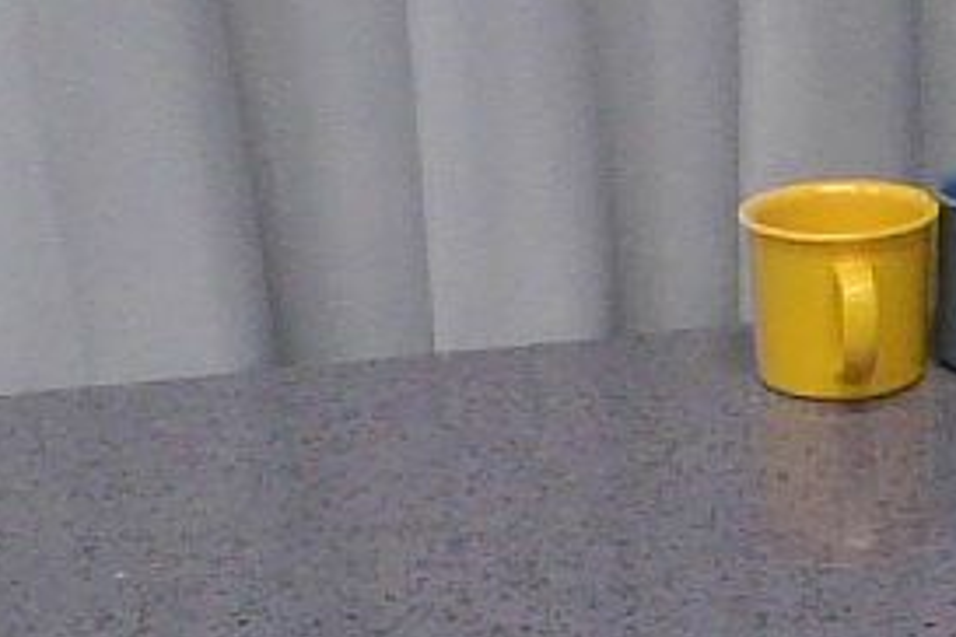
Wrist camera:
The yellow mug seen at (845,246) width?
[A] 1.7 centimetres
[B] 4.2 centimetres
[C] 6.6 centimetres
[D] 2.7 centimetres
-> C
